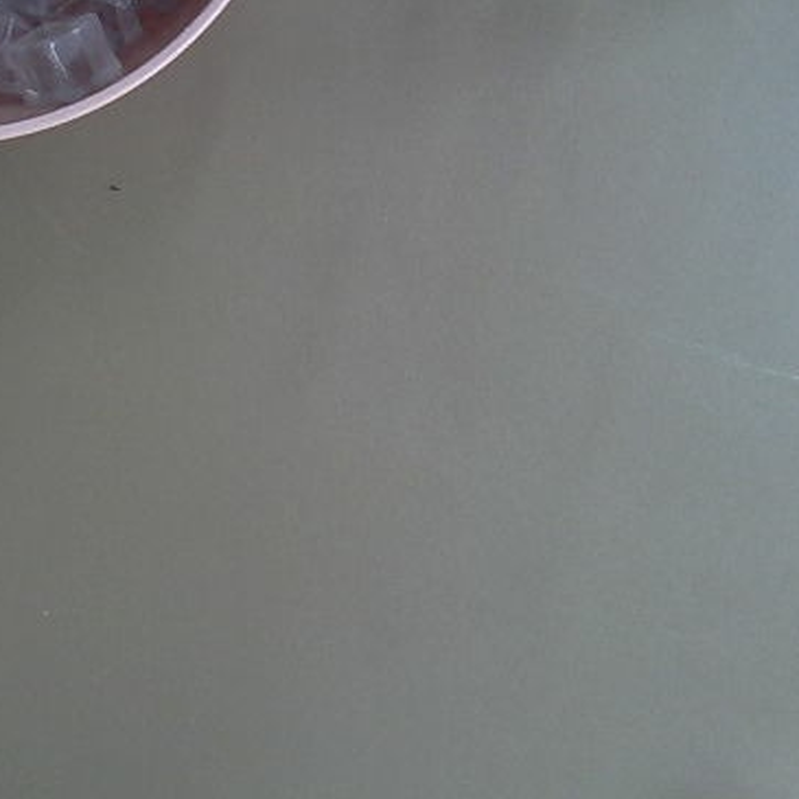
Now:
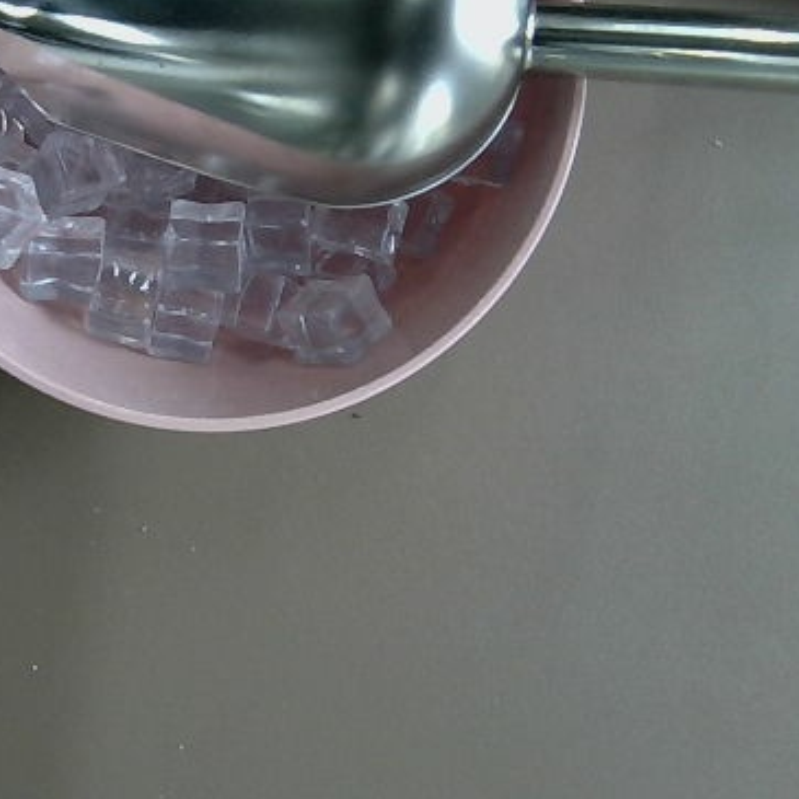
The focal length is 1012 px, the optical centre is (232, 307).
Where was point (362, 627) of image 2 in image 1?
[113, 396]
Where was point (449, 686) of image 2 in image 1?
[195, 455]
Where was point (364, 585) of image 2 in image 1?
[117, 356]
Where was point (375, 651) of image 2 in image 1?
[125, 419]
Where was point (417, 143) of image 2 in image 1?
out of view
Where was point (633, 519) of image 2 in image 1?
[382, 304]
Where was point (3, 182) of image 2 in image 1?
out of view
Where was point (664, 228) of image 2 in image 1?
[431, 19]
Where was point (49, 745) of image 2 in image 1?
out of view
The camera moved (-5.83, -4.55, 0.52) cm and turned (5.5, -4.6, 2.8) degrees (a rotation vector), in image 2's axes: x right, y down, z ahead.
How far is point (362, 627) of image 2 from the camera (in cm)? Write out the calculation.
Same point in image 1: (113, 396)
Lens distortion: small
With the camera's turn undone = (113, 396) rotated by (-5.5, 4.6, -2.8) degrees = (201, 498)
Shift in x = 201 - 362 = -161 px
Pixels from centre = 201 - 232 = -31 px
Depth = (focal length * move right - pixels from centre * move ahead) / shift = (1012 * (-5.83) - (-31) * 0.52) / (-161) = (-5899.96 - (-16.12)) / (-161) = -5883.84 / (-161) = 36.5 cm
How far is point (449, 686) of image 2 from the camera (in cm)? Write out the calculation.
Same point in image 1: (195, 455)
Lens distortion: small
With the camera's turn undone = (195, 455) rotated by (-5.5, 4.6, -2.8) degrees = (286, 556)
Shift in x = 286 - 449 = -163 px
Pixels from centre = 286 - 232 = 54 px
Depth = (focal length * move right - pixels from centre * move ahead) / shift = (1012 * (-5.83) - 54 * 0.52) / (-163) = (-5899.96 - 28.08) / (-163) = -5928.04 / (-163) = 36.4 cm
